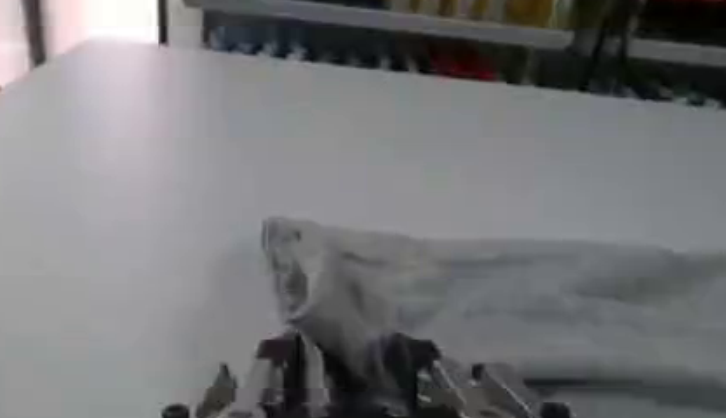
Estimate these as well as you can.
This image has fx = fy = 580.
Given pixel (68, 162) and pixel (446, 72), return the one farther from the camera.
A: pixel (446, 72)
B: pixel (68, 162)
A: pixel (446, 72)
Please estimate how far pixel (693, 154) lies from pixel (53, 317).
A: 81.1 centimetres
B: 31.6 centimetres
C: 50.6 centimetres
C: 50.6 centimetres
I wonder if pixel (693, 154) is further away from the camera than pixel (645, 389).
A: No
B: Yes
B: Yes
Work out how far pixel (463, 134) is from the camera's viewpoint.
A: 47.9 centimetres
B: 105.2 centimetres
A: 47.9 centimetres
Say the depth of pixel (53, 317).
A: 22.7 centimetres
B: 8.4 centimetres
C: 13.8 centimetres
A: 22.7 centimetres
